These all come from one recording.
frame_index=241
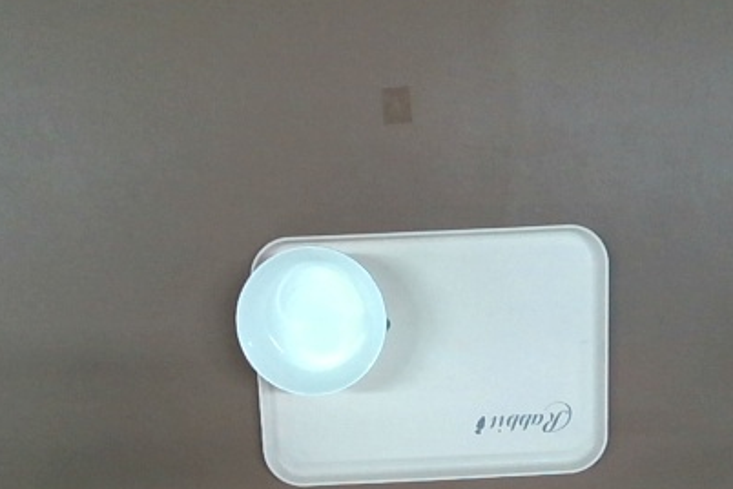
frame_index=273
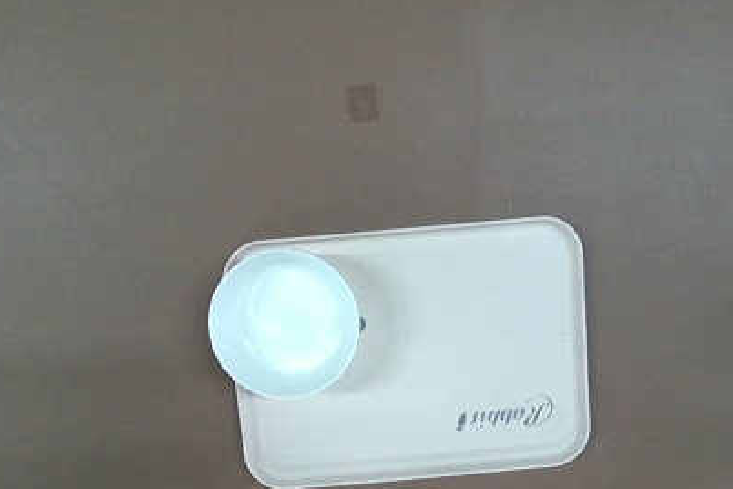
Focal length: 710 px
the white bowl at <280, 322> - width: 0.121 m
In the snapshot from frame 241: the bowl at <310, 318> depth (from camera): 0.597 m
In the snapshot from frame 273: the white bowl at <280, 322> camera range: 0.593 m
